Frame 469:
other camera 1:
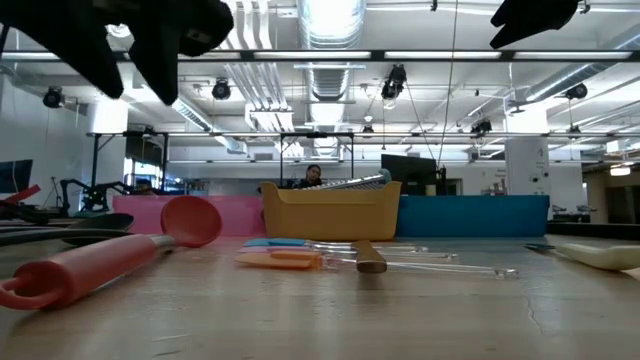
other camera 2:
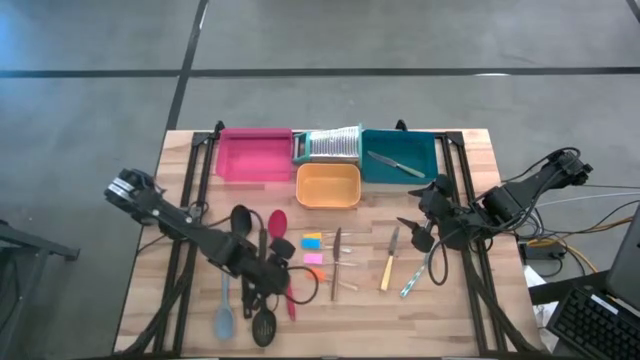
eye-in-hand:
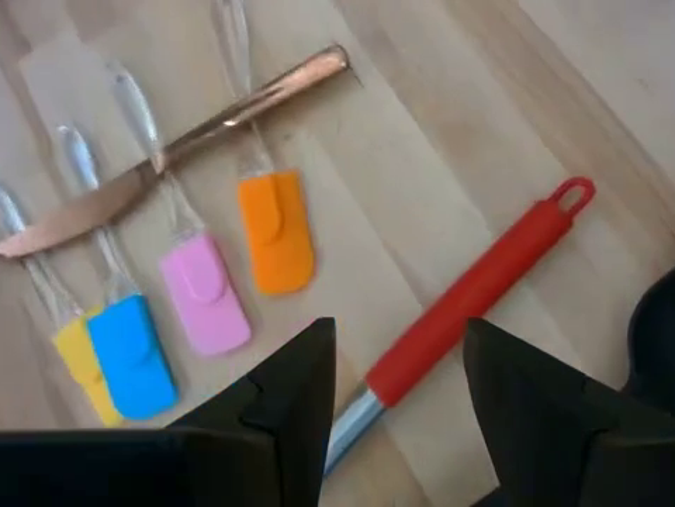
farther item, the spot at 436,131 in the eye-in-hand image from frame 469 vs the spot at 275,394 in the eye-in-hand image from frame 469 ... spot at 436,131 in the eye-in-hand image from frame 469
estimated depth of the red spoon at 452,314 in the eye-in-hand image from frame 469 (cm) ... 19.4
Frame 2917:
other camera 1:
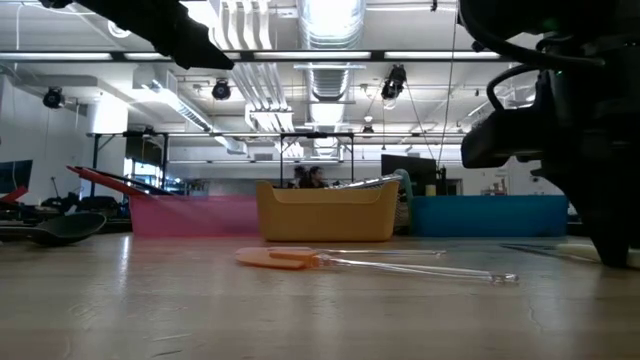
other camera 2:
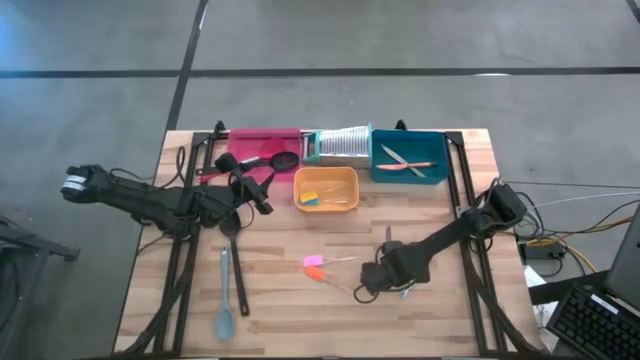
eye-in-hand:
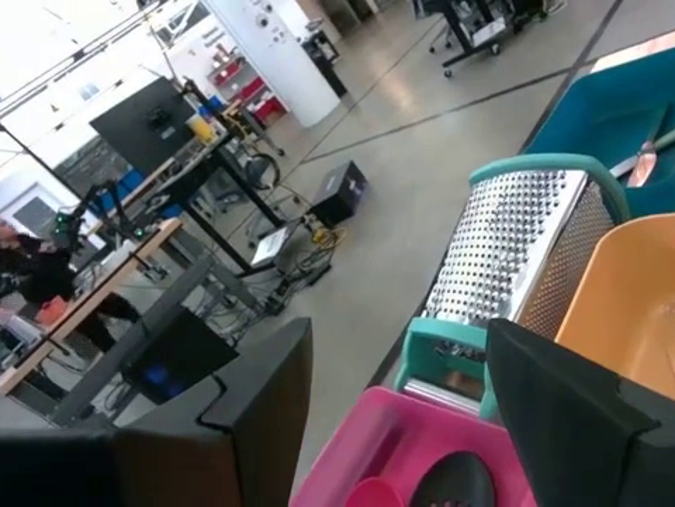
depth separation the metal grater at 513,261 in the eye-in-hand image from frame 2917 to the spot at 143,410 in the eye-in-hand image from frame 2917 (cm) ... 255.7
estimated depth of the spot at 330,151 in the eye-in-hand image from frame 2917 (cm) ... 465.3
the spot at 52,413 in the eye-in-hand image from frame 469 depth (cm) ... 24.8
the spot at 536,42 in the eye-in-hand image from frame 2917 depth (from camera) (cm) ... 339.8
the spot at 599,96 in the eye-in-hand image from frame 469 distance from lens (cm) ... 20.6
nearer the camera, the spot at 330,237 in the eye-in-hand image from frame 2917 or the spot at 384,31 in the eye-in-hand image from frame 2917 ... spot at 330,237 in the eye-in-hand image from frame 2917
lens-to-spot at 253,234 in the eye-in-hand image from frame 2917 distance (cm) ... 391.4
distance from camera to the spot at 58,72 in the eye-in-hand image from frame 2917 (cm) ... 416.7
